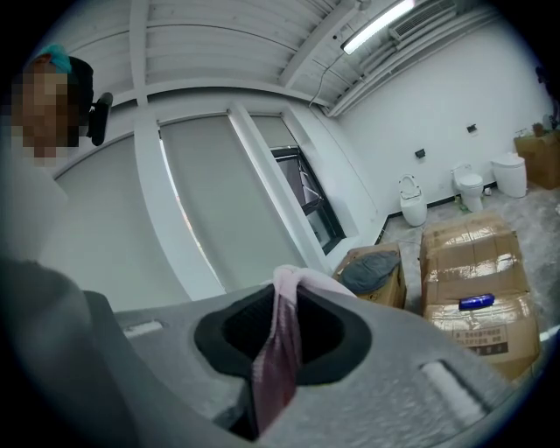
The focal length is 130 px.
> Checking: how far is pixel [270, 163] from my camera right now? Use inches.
approximately 48.6 inches
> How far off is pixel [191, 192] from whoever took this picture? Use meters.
approximately 0.987 meters
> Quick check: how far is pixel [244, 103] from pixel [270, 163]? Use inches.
approximately 39.3 inches
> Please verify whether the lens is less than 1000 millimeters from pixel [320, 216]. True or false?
false
